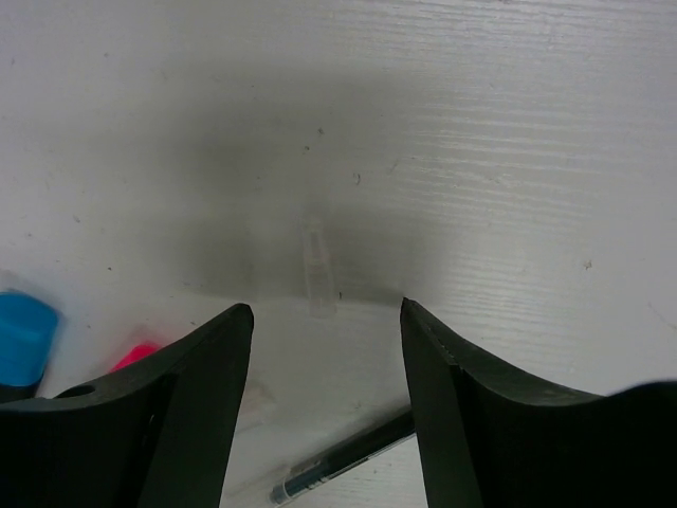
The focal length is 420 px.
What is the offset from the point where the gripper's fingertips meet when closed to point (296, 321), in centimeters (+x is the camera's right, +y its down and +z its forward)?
(-1.2, 0.6, 1.2)

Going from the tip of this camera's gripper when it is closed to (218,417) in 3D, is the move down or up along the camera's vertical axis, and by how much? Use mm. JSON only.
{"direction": "down", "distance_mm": 22}

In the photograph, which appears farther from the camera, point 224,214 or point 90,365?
point 90,365

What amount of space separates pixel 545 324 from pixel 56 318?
189mm

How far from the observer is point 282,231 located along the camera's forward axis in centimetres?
14.7

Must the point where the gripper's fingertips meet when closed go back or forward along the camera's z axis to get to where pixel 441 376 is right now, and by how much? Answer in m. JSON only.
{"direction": "back", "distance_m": 0.060}

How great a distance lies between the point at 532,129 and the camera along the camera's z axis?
0.128m

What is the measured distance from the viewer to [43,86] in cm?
13.1

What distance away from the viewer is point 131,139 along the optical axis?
0.136 metres

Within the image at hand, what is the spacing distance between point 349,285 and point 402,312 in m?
0.022

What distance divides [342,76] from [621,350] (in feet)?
0.473

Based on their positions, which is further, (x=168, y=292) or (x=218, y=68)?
(x=168, y=292)

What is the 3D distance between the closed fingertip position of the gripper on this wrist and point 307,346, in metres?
0.025

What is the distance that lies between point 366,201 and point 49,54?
0.108 meters

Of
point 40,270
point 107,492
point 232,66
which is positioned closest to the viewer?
point 107,492

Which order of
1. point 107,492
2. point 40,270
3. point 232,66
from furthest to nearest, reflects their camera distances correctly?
point 40,270 → point 232,66 → point 107,492

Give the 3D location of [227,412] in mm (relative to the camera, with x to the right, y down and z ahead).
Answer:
(-32, 44, 117)

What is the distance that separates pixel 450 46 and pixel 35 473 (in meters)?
0.131

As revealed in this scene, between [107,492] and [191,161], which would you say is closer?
[107,492]

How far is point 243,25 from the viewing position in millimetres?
121

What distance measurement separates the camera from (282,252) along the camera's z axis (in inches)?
5.90

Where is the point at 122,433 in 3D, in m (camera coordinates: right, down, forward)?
(-0.033, 0.026, 0.062)

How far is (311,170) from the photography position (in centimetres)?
13.7

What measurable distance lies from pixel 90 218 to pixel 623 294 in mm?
194

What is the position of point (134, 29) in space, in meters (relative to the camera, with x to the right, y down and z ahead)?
(-0.061, -0.068, 0.123)

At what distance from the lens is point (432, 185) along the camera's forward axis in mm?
137

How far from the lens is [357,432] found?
0.601 ft
